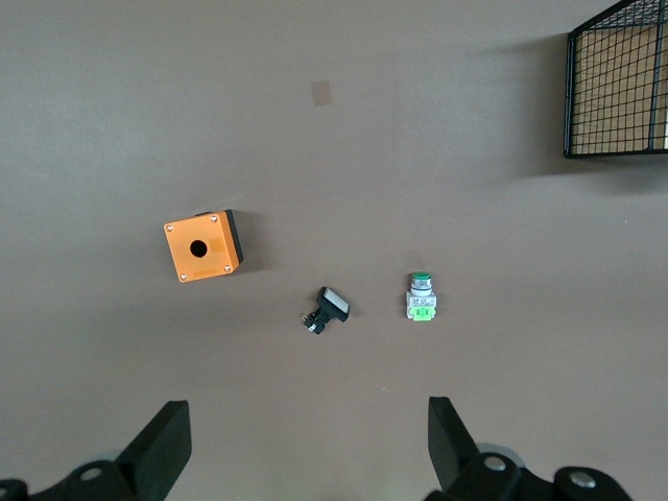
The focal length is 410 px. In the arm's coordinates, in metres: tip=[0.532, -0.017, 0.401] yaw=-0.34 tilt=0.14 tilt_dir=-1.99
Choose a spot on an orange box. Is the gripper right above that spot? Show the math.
Orange box: at (205, 247)
Spot straight below the gripper: (332, 234)
Gap right in the image ~ -0.162 m
Gap up in the image ~ -0.004 m
Image right, in the arm's axes = (cos(yaw), sin(yaw)) = (cos(-0.34), sin(-0.34)) = (0.943, -0.333)
Image up, in the arm's axes = (-sin(yaw), cos(yaw)) = (0.333, 0.943)
Move = gap right * image right + gap up * image up = -0.162 * (0.943, -0.333) + (-0.004) * (0.333, 0.943) = (-0.154, 0.050) m
Target = tip + move = (0.532, -0.017) + (-0.154, 0.050) = (0.378, 0.033) m
Distance to move = sqrt((-0.154)**2 + 0.050**2) = 0.162 m
Lined up (within 0.02 m)? 0.162 >= 0.02, so no
